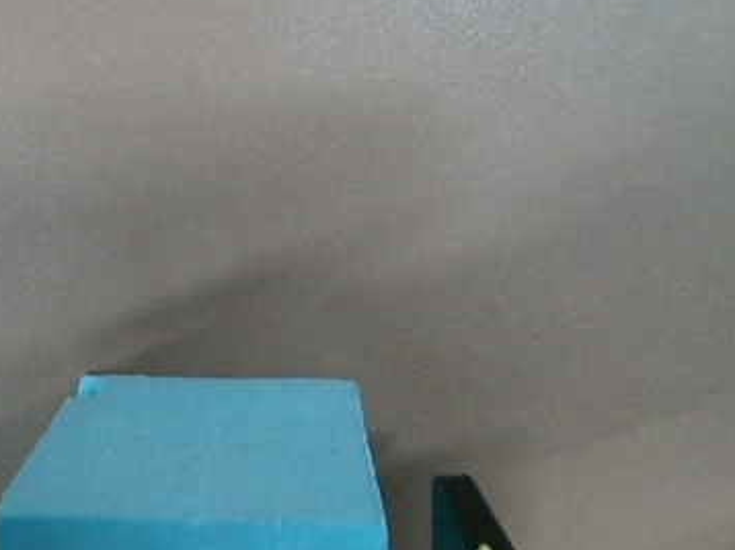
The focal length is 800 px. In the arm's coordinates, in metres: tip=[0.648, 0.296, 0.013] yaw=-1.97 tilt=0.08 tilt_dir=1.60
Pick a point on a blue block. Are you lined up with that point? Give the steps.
Blue block: at (191, 538)
Where the gripper would land: (201, 489)
Error right in the picture: about 0.004 m
Error up in the picture: about 0.015 m (measured parallel to the ground, though from here the point appears below the landing spot)
Picture right, in the arm's axes = (cos(yaw), sin(yaw)) = (cos(-1.97), sin(-1.97)) = (-0.389, -0.921)
Picture up, in the arm's axes = (-sin(yaw), cos(yaw)) = (0.921, -0.389)
Move = error right * picture right + error up * picture up = 0.004 * (-0.389, -0.921) + 0.015 * (0.921, -0.389) = (0.012, -0.010) m
Goal = tip + move = (0.648, 0.296) + (0.012, -0.010) = (0.660, 0.286) m
Distance to move = sqrt(0.012^2 + (-0.010)^2) = 0.016 m
Lined up (within 0.02 m)? 0.016 < 0.02, so yes
